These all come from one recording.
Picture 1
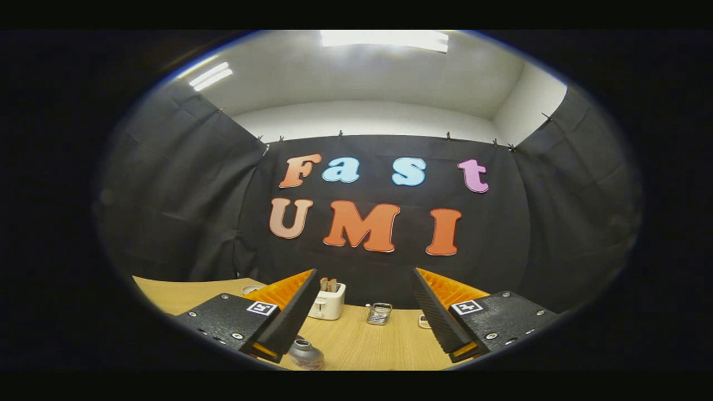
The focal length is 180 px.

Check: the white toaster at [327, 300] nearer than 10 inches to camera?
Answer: No.
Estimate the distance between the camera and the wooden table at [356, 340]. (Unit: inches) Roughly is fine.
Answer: 19
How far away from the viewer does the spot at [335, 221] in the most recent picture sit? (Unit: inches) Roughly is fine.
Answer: 39
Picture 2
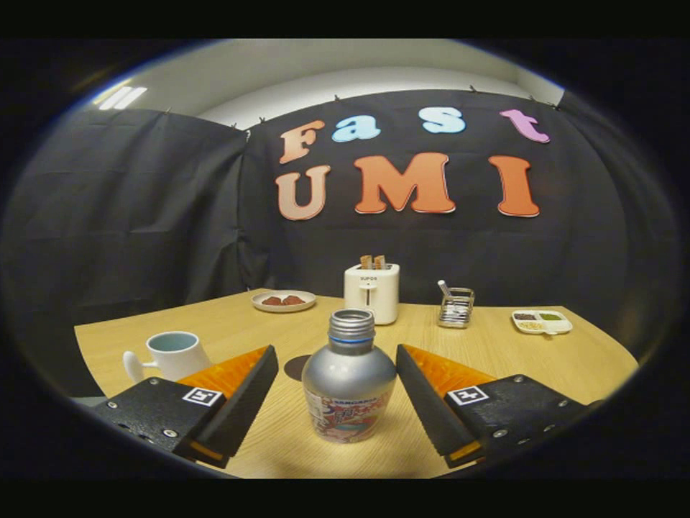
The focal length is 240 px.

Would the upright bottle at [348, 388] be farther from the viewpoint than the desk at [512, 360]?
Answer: No.
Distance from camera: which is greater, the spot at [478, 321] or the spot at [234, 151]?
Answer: spot at [234, 151]
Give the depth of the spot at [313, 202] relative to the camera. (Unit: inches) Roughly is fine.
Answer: 39
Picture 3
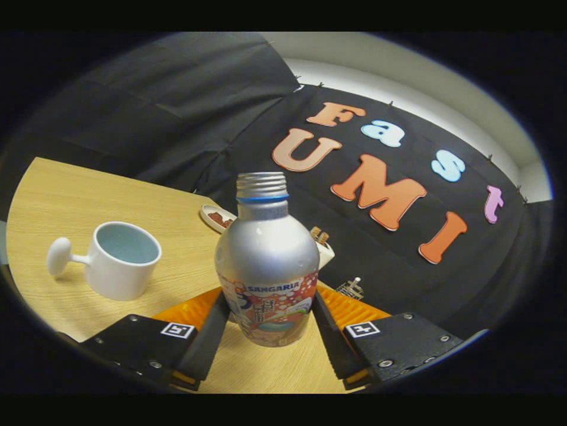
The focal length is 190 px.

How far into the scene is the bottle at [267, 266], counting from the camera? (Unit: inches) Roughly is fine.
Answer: 4
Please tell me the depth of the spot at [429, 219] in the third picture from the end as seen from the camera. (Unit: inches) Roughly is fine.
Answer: 35
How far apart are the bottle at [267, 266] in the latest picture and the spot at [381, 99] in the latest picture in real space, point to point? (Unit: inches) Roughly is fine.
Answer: 50
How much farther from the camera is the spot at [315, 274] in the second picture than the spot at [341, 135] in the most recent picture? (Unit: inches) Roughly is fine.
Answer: 6
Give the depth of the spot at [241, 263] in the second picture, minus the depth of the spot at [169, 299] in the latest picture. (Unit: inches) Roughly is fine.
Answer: 35
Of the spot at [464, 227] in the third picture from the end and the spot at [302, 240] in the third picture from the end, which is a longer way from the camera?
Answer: spot at [302, 240] in the third picture from the end
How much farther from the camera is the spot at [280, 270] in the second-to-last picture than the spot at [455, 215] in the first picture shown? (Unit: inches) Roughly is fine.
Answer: 10
